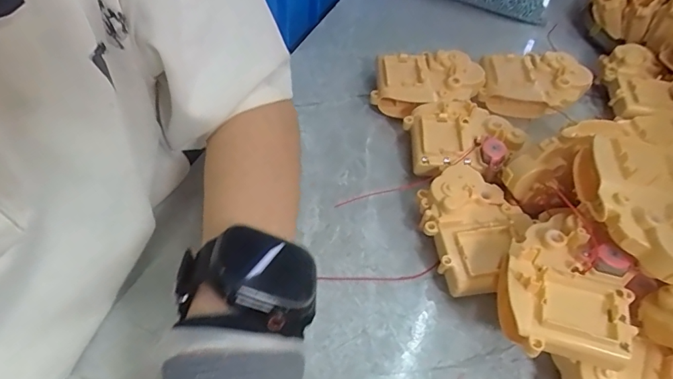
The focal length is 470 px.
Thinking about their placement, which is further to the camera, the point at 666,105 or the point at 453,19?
the point at 453,19

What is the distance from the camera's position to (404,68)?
43.4cm

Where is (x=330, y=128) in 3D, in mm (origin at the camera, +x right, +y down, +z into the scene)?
(-5, -57, 430)

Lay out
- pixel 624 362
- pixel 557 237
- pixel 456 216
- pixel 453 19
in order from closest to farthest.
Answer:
pixel 624 362 → pixel 557 237 → pixel 456 216 → pixel 453 19

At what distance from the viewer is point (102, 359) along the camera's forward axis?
28.8 cm

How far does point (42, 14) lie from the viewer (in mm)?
198

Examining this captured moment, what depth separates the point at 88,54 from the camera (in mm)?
220

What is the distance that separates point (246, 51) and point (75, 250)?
0.153 metres

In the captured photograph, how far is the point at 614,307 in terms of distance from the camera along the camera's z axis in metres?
0.261

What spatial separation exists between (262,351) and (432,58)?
1.099 feet

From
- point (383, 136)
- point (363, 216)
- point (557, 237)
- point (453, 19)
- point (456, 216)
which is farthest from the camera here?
point (453, 19)

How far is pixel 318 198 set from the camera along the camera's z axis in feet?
1.225

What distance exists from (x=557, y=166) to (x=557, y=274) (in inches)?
3.66

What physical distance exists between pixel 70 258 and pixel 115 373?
83 millimetres

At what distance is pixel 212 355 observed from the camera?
0.599 ft

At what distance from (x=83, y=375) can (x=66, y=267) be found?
0.257 ft

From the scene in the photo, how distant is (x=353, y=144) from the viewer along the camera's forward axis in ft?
1.361

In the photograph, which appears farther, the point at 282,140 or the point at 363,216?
the point at 363,216

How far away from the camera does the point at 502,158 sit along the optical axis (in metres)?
0.371

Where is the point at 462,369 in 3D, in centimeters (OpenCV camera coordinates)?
(8.1, 11.5, 29.8)

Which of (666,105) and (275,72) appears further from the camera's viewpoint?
(666,105)

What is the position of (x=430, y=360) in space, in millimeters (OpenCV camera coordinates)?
(61, 110, 300)

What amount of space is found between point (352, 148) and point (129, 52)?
0.680 feet
